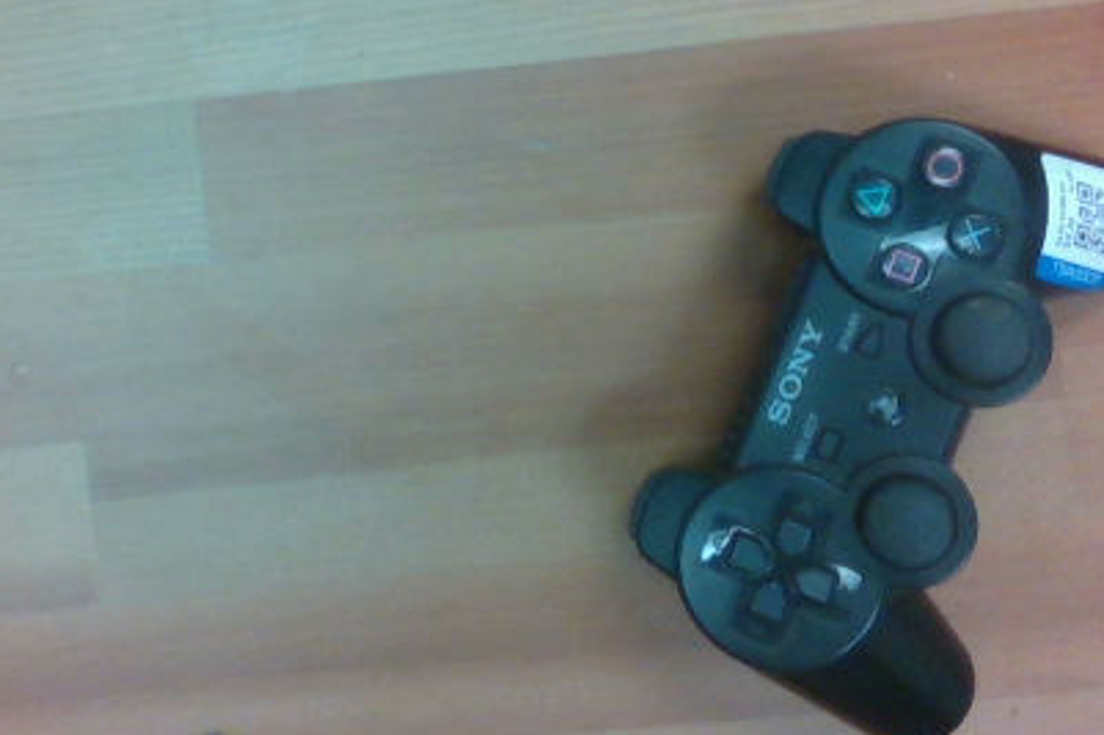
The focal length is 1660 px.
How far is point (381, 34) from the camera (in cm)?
44.1
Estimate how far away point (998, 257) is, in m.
0.385
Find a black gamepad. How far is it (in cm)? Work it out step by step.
Location: (805, 549)
Opposite edges: (772, 676), (994, 137)
Size in the image = sqrt((994 - 772)^2 + (676 - 137)^2) = 583 px
Real size ≈ 13.4 cm
Distance = focal length * real size / size in the image = 1660 * 13.4 / 583 = 38.2 cm
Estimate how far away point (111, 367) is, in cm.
44.3
